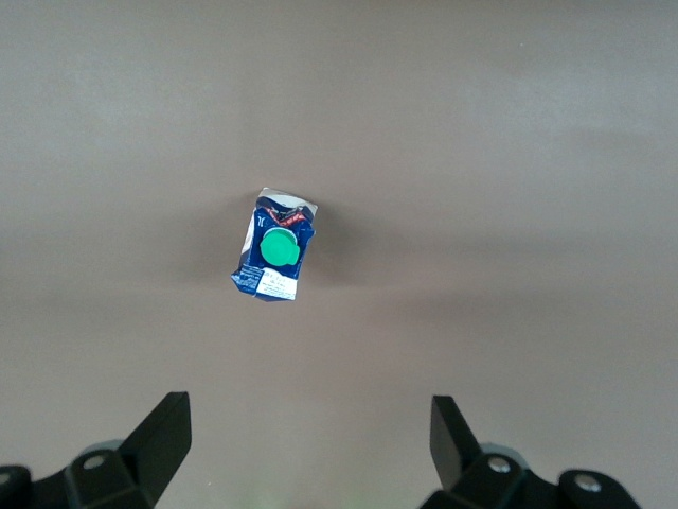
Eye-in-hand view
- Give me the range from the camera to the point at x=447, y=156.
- around 54.8 cm
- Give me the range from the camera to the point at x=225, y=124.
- around 52.1 cm
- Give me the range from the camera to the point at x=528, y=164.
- around 55.7 cm
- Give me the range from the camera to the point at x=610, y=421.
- around 66.9 cm
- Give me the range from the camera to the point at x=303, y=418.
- around 63.1 cm
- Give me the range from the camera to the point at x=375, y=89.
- around 52.2 cm
